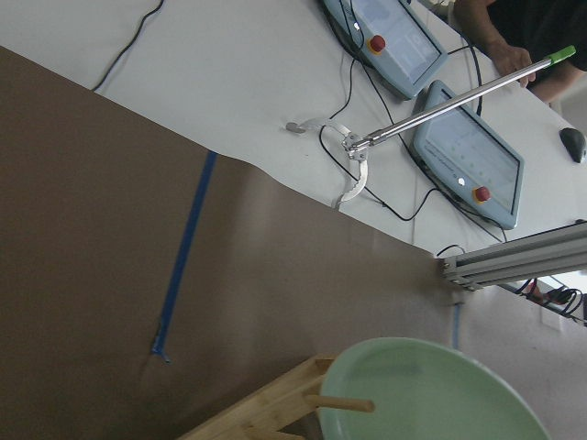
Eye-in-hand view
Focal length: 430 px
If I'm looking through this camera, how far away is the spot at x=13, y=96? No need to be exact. 15 inches.
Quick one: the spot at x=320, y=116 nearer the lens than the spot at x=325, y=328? No.
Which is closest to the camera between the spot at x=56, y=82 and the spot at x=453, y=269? The spot at x=56, y=82.
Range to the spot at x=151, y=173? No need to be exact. 17 inches.
